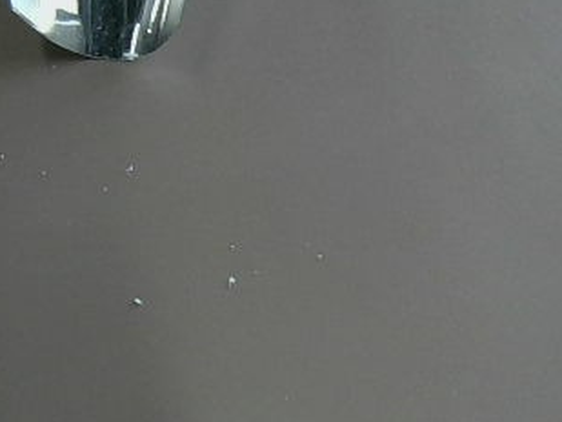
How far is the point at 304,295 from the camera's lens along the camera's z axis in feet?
1.167

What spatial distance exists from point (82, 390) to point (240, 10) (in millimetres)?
173

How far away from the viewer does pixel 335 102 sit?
35.6 centimetres

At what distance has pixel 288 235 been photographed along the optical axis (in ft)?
1.169

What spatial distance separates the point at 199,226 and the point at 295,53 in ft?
0.276

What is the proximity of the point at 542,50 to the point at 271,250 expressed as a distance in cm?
14.4

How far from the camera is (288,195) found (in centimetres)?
35.6

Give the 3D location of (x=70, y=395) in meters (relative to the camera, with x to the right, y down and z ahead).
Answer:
(-0.087, 0.076, 0.360)

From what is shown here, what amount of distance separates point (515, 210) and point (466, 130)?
40 mm

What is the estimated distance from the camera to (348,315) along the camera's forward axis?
355 mm

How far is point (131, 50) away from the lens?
0.354 meters

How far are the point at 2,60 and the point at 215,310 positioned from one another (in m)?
0.139

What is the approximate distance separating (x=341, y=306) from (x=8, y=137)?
0.157m

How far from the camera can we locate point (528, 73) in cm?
35.2

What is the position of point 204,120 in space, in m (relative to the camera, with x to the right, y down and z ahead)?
(-0.032, -0.038, 0.358)

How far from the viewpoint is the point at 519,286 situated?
1.153ft

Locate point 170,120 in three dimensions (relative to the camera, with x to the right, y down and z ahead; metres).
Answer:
(-0.047, -0.038, 0.359)

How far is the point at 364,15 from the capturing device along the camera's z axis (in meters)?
0.355
